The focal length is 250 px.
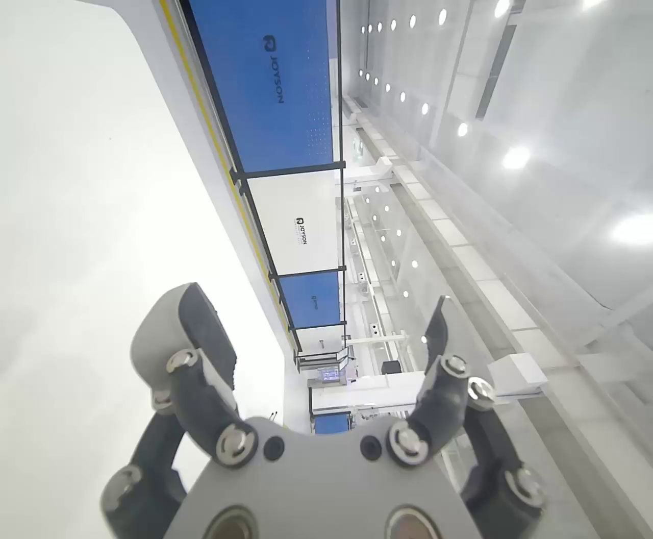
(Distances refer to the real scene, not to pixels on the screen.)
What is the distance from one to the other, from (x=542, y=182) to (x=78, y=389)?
149.86 inches

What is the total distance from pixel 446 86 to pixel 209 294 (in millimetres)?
5186

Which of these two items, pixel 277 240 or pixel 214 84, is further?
pixel 277 240

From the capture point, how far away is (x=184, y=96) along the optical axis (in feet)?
4.97

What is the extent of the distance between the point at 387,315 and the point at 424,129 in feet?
12.89

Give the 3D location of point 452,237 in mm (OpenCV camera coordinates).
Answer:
(2207, -757, 3868)

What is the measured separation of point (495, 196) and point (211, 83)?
11.795 feet

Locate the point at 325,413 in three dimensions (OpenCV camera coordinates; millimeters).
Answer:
(88, 2324, 4126)

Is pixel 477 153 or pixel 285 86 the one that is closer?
pixel 285 86

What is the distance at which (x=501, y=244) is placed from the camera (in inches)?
126.19

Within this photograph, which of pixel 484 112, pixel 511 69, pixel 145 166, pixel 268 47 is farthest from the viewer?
pixel 484 112

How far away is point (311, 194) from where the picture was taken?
212.5 cm

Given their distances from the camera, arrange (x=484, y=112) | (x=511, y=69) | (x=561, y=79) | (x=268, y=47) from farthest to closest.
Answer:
(x=484, y=112) → (x=511, y=69) → (x=561, y=79) → (x=268, y=47)

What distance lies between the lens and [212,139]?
185.9 cm

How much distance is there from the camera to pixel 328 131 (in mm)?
1871

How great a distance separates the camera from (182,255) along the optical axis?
13.93 inches

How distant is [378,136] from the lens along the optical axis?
20.405 ft

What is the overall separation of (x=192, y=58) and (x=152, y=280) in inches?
86.85

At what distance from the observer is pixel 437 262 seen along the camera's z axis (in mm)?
4322

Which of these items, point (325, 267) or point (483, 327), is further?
point (483, 327)

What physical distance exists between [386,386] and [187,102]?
425.8cm

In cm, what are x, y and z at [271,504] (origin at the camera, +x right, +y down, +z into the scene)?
(-1.1, 4.8, 4.9)

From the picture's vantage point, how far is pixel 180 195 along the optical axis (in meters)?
0.36
